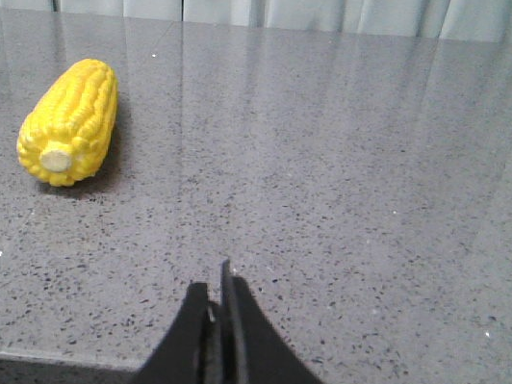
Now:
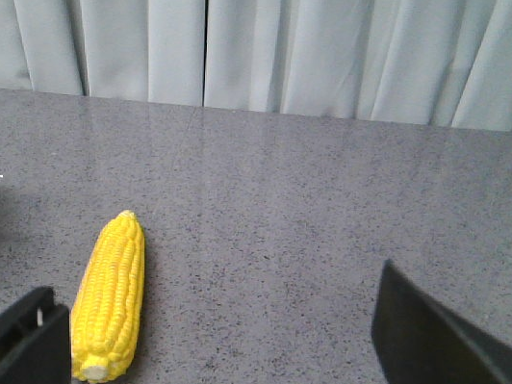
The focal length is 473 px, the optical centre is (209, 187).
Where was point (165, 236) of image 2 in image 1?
[140, 97]
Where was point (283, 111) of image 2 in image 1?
[266, 25]
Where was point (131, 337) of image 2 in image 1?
[100, 131]
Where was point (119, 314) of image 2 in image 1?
[86, 107]
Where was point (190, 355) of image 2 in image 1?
[169, 174]
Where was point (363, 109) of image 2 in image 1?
[349, 22]
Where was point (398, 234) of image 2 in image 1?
[394, 100]
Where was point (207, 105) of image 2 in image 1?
[186, 20]
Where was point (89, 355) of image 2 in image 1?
[50, 141]
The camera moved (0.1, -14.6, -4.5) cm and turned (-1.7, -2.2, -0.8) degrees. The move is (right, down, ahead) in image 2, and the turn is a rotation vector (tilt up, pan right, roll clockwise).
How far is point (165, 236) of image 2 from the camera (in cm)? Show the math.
Same point in image 1: (140, 97)
Lens distortion: small
Without the rotation = (140, 97) rotated by (1.7, 2.2, 0.8) degrees = (159, 82)
Parallax in y = 82 - 236 = -154 px
Pixels from centre = 82 - 187 = -105 px
Depth = (focal length * move down - pixels from centre * move ahead) / parallax = (473 * (-14.6) - (-105) * (-4.5)) / (-154) = (-6905.8 - 472.5) / (-154) = -7378.3 / (-154) = 47.9 cm
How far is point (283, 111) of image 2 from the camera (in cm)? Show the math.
Same point in image 1: (266, 25)
Lens distortion: small
Without the rotation = (266, 25) rotated by (1.7, 2.2, 0.8) degrees = (288, 9)
Parallax in y = 9 - 111 = -102 px
Pixels from centre = 9 - 187 = -178 px
Depth = (focal length * move down - pixels from centre * move ahead) / parallax = (473 * (-14.6) - (-178) * (-4.5)) / (-102) = (-6905.8 - 801) / (-102) = -7706.8 / (-102) = 75.6 cm
